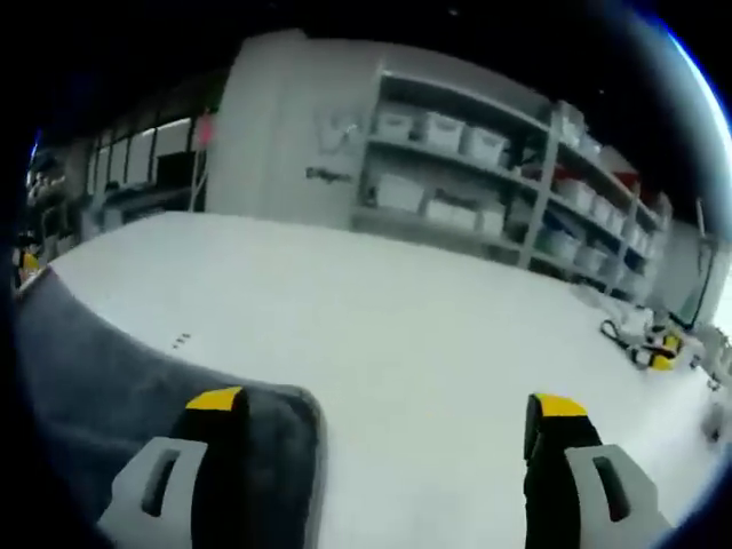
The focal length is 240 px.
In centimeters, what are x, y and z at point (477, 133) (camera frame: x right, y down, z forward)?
(69.2, -110.6, 141.4)

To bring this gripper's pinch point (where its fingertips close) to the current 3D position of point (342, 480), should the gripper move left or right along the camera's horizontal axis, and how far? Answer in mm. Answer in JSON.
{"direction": "left", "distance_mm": 36}

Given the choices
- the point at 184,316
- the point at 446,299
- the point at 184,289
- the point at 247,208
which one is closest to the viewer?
the point at 184,316

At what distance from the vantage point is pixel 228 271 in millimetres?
331

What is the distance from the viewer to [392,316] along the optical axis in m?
0.315

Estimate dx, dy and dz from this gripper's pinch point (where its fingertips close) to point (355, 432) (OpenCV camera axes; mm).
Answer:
(-30, 50, 23)

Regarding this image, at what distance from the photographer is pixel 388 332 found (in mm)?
279

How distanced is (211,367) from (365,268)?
1.085 feet

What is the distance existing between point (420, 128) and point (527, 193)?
1392 mm

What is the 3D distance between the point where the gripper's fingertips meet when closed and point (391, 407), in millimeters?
67

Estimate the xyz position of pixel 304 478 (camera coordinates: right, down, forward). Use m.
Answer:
(-0.047, 0.117, 0.108)

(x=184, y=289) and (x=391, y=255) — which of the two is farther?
(x=391, y=255)

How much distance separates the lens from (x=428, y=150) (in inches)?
58.66

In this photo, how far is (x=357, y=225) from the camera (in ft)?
7.374

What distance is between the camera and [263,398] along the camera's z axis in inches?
6.03

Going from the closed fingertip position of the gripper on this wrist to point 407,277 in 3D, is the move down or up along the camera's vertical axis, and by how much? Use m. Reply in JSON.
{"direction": "up", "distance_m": 0.071}

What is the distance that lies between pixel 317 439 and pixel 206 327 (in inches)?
6.78

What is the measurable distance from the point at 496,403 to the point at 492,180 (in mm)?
2471

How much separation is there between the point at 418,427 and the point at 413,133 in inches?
77.71

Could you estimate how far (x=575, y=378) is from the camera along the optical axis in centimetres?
23.7

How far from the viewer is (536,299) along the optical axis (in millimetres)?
498

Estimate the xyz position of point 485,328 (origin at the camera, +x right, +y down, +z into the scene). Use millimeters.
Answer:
(150, 63, 328)

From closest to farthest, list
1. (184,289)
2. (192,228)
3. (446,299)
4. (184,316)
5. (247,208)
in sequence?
(184,316) < (184,289) < (446,299) < (192,228) < (247,208)

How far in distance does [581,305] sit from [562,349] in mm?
375

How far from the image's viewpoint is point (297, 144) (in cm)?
197.4

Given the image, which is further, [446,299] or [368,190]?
[368,190]

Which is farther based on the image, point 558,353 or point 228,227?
point 228,227
